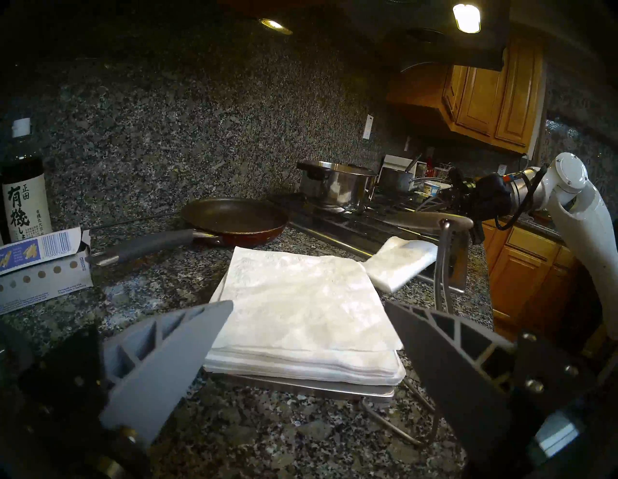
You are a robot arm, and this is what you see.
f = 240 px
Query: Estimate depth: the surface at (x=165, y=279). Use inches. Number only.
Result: 11.6
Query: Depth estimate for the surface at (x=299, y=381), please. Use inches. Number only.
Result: 7.3
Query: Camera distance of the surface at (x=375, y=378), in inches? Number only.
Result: 7.1
